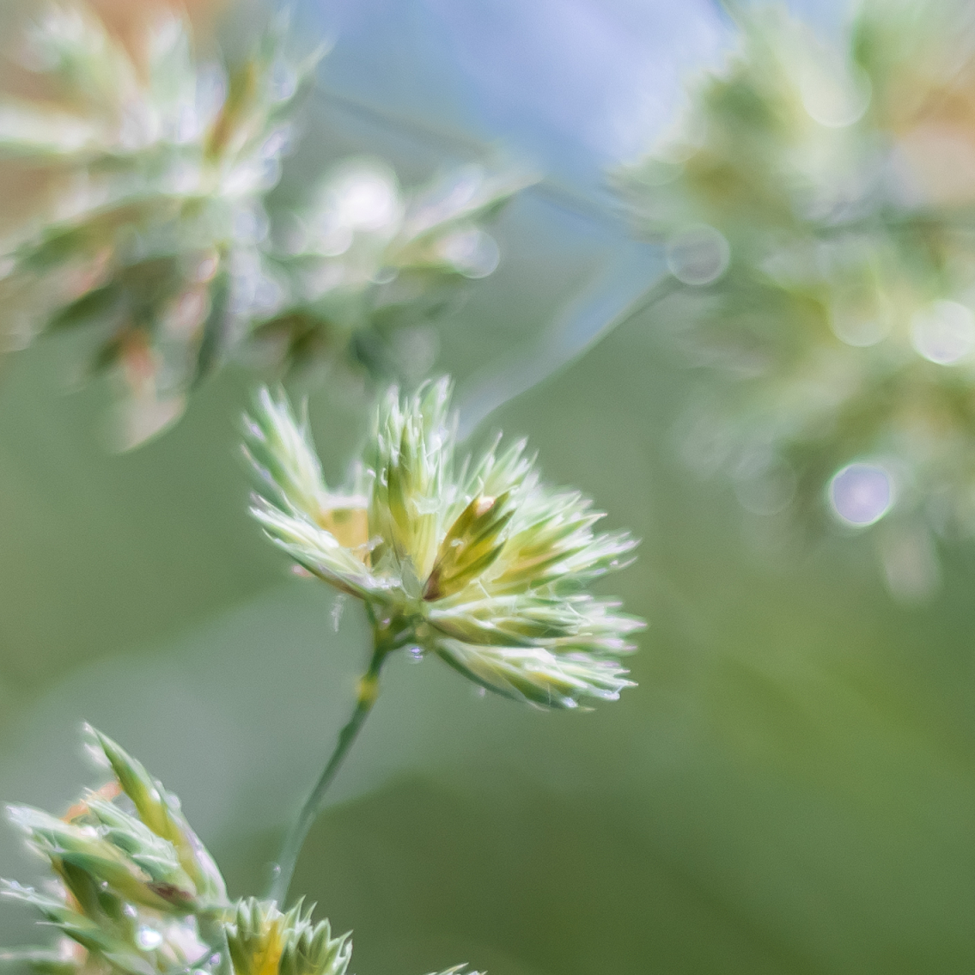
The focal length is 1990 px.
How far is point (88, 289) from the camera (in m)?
0.10
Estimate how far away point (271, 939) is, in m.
0.07
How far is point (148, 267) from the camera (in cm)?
9.8
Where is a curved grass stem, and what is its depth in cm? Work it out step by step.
Position in the image: (330, 768)
Edge pixels: (272, 900), (385, 636)
Span in pixels = sqrt((385 - 272)**2 + (900 - 636)**2) = 287 px
Real span ~ 1.0 cm
Depth = focal length * real span / span in pixels = 1990 * 1.0 / 287 = 6.9 cm
